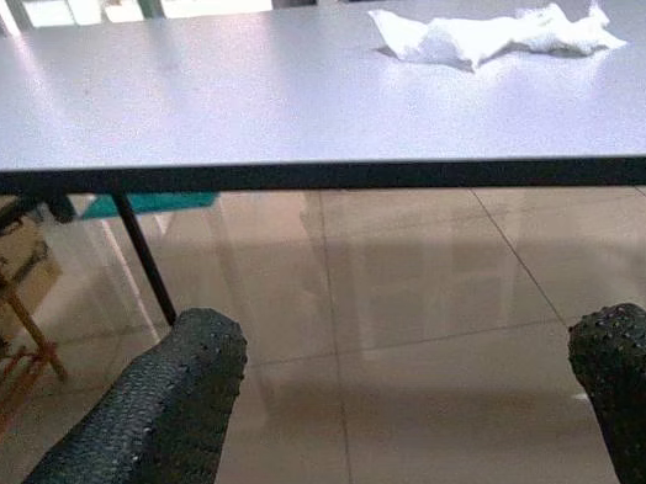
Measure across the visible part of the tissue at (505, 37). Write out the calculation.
True span ≈ 19.7 cm
Endpoints: (385, 43), (612, 33)
Span in the image = √((612 - 385)² + (43 - 33)²) = 227 px
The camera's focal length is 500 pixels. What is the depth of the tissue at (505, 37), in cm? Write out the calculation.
Depth = focal length · true span / span in the image = 500 · 19.7 / 227 = 43.4 cm
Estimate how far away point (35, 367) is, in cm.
106.8
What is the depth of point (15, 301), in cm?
96.8
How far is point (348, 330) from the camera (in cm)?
113.3
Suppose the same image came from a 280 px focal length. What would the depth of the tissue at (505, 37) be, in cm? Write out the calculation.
Depth = focal length · true span / span in the image = 280 · 19.7 / 227 = 24.3 cm
